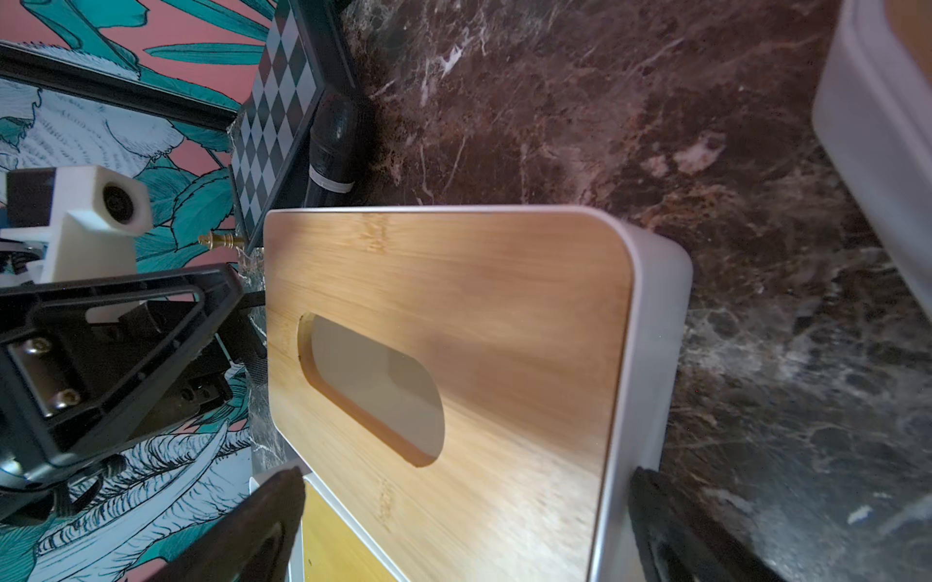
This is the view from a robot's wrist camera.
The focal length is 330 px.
In the gripper's frame, the checkered chessboard case at pixel (x=276, y=112) sits relative to its pointing line, up or down, at 9.8 centimeters up.
Projected onto the approach axis, the distance from the fingertips to the checkered chessboard case at pixel (x=276, y=112) comes to 28.8 centimeters.
The side of the gripper that the checkered chessboard case at pixel (x=276, y=112) is on is the left.
